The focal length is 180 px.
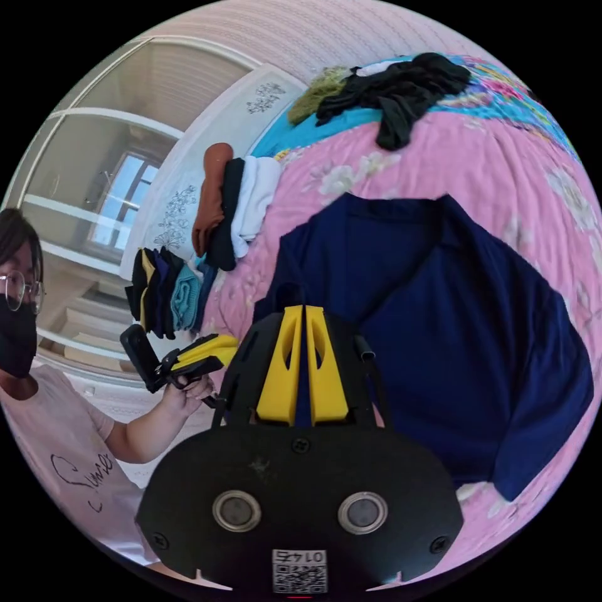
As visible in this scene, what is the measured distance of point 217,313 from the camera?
0.449m

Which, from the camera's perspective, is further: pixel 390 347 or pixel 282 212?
pixel 282 212

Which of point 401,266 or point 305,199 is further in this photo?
point 305,199

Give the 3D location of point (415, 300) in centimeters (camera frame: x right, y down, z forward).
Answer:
(10.5, -0.8, 14.3)

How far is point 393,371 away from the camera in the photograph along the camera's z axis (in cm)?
14.6

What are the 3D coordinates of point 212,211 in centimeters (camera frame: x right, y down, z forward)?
(-20.1, -21.7, 32.8)

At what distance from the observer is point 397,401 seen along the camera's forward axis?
13.7 cm

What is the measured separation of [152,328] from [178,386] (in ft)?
1.548

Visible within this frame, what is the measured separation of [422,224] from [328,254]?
0.118 metres

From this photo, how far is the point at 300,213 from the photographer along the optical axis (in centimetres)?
29.7

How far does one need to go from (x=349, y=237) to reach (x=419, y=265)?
0.099 m

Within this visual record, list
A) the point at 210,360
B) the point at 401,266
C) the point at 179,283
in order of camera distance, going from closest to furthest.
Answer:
1. the point at 401,266
2. the point at 210,360
3. the point at 179,283

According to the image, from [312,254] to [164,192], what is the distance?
961 mm

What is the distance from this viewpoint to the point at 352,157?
0.235m

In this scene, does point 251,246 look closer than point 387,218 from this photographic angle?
No

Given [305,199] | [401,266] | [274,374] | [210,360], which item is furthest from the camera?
[305,199]

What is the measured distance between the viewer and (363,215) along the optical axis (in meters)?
0.206

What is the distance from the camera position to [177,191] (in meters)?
0.642

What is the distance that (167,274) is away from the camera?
450mm

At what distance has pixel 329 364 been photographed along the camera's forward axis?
0.255ft

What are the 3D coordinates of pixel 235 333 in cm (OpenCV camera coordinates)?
(-14.2, 5.2, 35.6)

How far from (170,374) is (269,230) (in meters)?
0.329

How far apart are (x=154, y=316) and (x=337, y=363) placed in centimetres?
66.7
